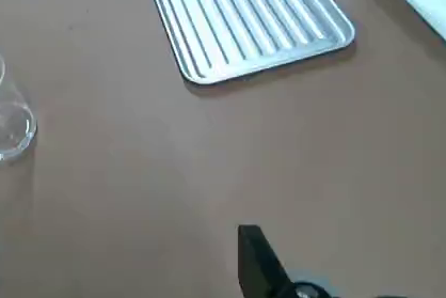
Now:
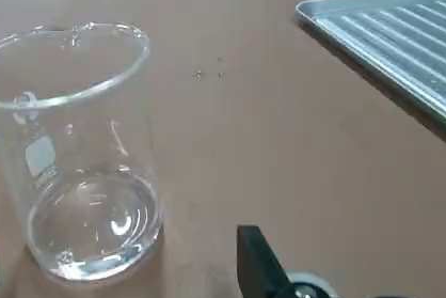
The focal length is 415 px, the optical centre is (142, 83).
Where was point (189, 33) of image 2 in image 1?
out of view
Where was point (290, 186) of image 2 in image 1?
[99, 106]
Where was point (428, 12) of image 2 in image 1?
out of view
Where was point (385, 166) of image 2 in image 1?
[147, 91]
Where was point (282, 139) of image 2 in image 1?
[105, 76]
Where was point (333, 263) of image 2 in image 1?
[104, 143]
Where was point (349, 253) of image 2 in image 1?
[112, 139]
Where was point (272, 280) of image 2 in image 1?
on the gripper
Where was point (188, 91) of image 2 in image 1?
[64, 40]
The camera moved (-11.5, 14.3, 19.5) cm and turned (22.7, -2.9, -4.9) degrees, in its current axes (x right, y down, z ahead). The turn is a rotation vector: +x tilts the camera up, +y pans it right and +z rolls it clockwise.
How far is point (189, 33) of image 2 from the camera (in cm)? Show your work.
In image 1: out of view, so can't triangulate
Depth ≈ 43.0 cm
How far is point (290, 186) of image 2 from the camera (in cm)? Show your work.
In image 1: (99, 106)
Lens distortion: small
Without the rotation = (99, 106) rotated by (-22.7, 2.9, 4.9) degrees = (107, 280)
Disparity in x = 107 - 290 = -183 px
Pixels from centre = 107 - 142 = -35 px
Depth = (focal length * move right - pixels from centre * move ahead) / disparity = (415 * (-11.5) - (-35) * 19.5) / (-183) = (-4772.5 - (-682.5)) / (-183) = -4090 / (-183) = 22.3 cm
